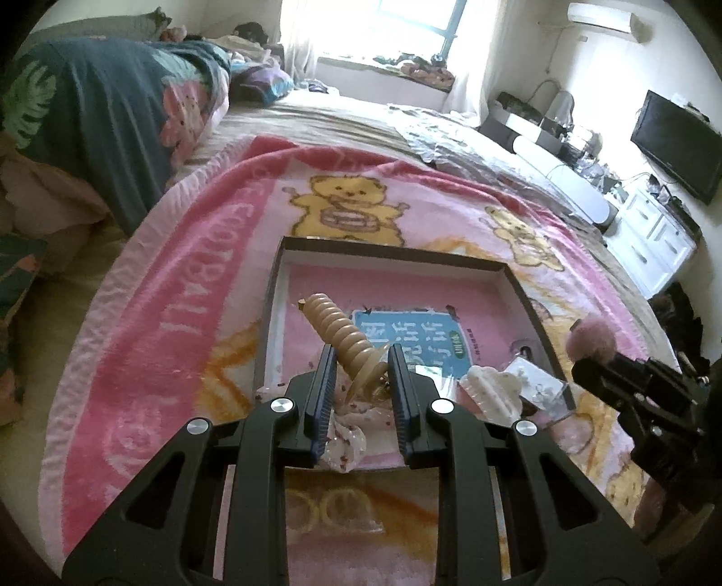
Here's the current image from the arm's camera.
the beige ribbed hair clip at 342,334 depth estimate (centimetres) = 13.0
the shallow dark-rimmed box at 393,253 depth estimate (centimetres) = 31.9
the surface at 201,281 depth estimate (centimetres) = 26.6
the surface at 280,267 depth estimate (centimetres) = 27.9
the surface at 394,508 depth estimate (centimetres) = 15.7
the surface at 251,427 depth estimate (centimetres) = 6.5
